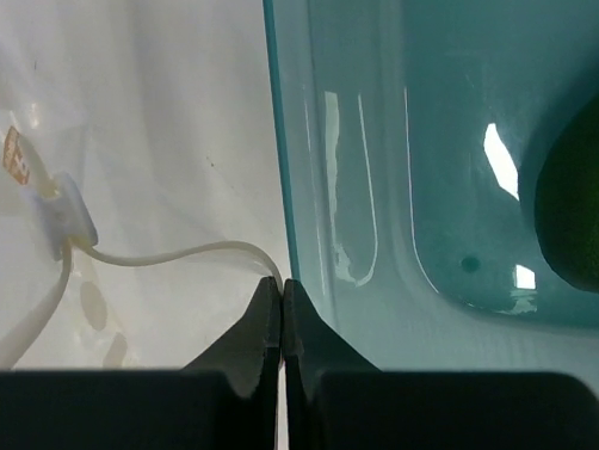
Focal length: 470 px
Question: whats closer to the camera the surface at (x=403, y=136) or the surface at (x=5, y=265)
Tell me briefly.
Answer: Closer: the surface at (x=403, y=136)

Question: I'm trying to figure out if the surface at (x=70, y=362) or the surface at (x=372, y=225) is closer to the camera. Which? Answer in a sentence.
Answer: Pretty sure it's the surface at (x=372, y=225).

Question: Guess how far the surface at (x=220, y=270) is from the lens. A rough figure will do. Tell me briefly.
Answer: Somewhere near 267 millimeters.

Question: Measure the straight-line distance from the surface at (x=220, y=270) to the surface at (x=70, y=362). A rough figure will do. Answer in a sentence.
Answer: That's roughly 148 millimeters.

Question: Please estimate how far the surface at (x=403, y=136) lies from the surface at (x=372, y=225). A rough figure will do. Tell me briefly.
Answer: Best guess: 45 millimeters.

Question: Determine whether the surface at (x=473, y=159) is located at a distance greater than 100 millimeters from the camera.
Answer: Yes

